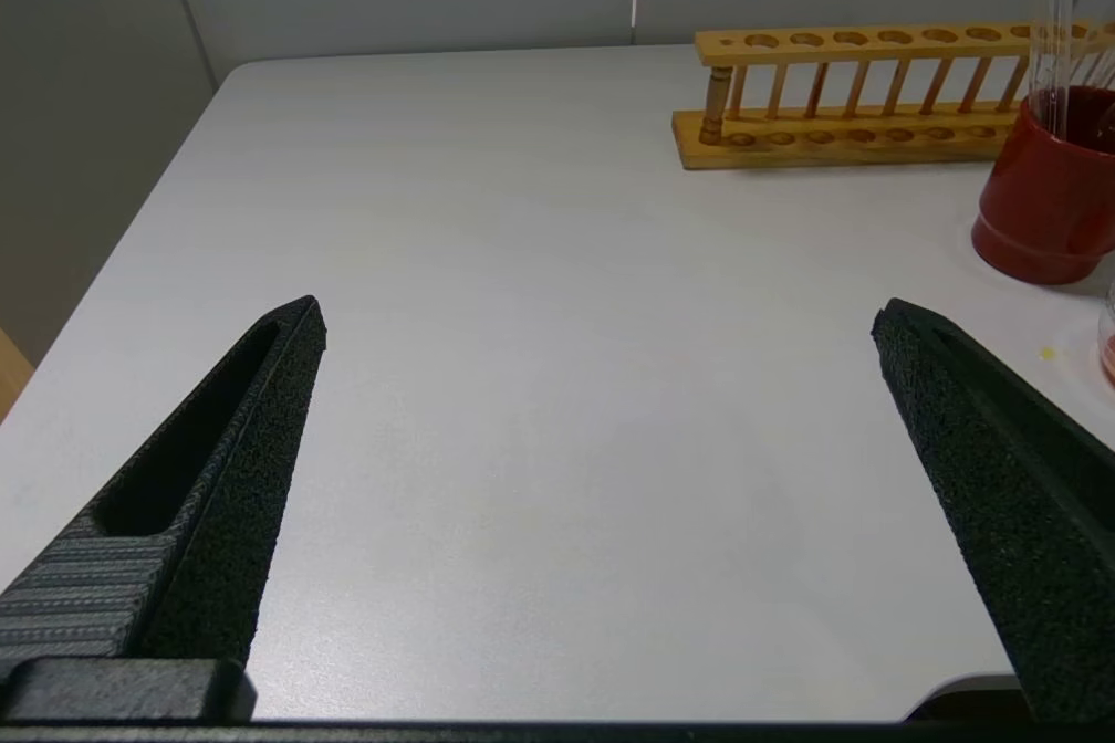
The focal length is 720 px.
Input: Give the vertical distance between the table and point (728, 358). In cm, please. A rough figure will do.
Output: 0 cm
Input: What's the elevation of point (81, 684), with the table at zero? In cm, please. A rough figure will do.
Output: 22 cm
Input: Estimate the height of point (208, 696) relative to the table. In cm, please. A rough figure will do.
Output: 22 cm
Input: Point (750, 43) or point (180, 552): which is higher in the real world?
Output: point (180, 552)
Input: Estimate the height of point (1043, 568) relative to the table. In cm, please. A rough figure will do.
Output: 21 cm
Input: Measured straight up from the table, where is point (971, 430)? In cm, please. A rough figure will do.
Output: 21 cm
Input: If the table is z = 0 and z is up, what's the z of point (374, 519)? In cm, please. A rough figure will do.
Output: 0 cm
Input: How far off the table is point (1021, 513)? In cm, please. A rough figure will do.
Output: 21 cm
